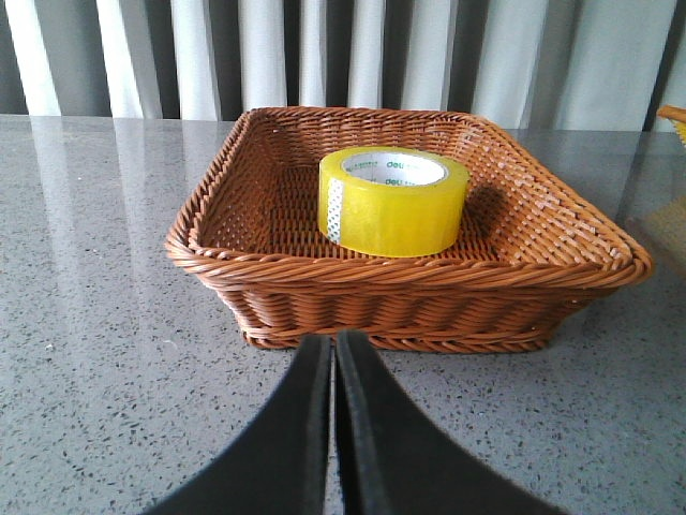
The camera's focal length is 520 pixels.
how far is it the surface at (259, 490) to the surface at (621, 459)
(in mm) Answer: The distance is about 228 millimeters.
Give me the range from the camera to the surface at (555, 373). (in mm) Answer: About 284 millimeters from the camera.
the depth at the surface at (416, 248) in mm? Answer: Roughly 368 millimeters.
